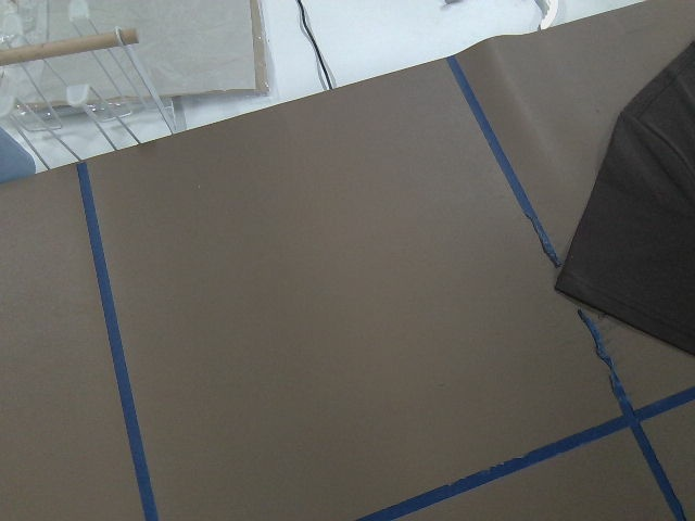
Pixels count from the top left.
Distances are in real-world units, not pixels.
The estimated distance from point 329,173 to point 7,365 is 13.4 inches.
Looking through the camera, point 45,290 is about 18.3 inches away.
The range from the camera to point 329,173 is 20.0 inches.
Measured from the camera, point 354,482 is 16.4 inches away.
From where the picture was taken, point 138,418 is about 17.0 inches away.
